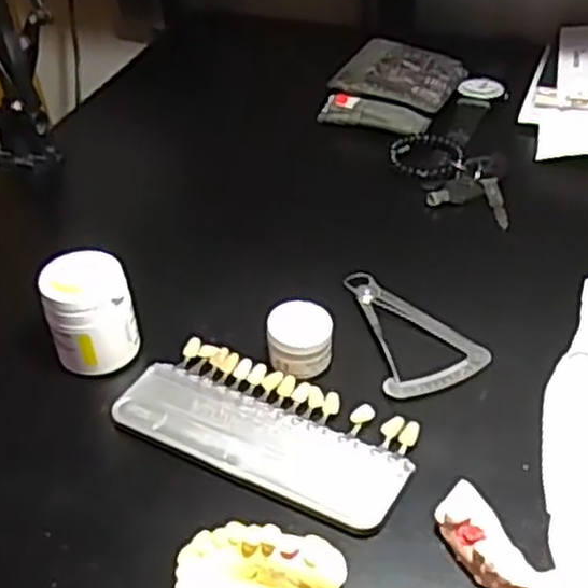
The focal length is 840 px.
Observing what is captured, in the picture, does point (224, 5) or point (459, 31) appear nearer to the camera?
point (459, 31)

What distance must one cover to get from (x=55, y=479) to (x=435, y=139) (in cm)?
36.4

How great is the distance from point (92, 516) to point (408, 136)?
1.192ft

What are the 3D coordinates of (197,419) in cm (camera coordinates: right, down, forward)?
(-4.8, 6.2, 41.1)

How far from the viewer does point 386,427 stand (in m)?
0.400

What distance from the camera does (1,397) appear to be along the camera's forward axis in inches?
17.65

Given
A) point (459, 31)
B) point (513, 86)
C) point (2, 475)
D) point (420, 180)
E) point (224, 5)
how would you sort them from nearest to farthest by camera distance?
point (2, 475)
point (420, 180)
point (513, 86)
point (459, 31)
point (224, 5)

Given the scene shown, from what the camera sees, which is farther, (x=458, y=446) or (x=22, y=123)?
(x=22, y=123)

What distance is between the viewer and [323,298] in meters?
0.484

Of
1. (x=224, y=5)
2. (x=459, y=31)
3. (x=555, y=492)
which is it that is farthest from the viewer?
(x=224, y=5)

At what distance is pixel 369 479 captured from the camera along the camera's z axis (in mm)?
376

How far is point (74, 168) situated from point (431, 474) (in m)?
0.569

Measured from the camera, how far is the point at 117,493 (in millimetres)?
385

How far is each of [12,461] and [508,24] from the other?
0.587 m

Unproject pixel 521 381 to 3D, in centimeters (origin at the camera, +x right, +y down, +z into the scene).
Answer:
(11.6, 4.5, 42.6)

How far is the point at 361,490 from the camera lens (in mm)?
373

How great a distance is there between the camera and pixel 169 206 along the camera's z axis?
0.890 meters

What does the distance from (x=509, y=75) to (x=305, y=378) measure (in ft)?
1.276

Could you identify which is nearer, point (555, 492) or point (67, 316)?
point (555, 492)

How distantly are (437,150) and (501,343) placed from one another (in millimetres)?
198

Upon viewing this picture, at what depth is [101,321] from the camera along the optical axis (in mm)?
434

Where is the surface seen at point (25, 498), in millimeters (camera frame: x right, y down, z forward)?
(-127, 96, 391)

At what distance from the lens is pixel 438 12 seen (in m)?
0.773
